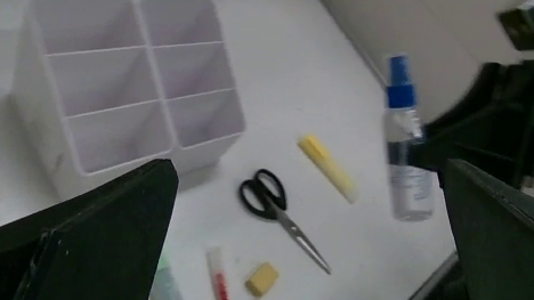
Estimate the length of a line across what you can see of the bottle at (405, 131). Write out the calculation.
Actual size ~ 12.6 cm
Edge pixels: (398, 55), (414, 220)
Size in pixels = sqrt((414 - 398)**2 + (220 - 55)**2) = 166 px
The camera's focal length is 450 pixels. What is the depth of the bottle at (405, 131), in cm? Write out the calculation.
Depth = focal length * actual size / size in pixels = 450 * 12.6 / 166 = 34.2 cm
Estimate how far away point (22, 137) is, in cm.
43.2
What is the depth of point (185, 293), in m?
0.442
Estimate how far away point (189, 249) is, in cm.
47.0
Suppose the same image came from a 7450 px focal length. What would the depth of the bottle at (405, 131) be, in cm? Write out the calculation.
Depth = focal length * actual size / size in pixels = 7450 * 12.6 / 166 = 565.5 cm
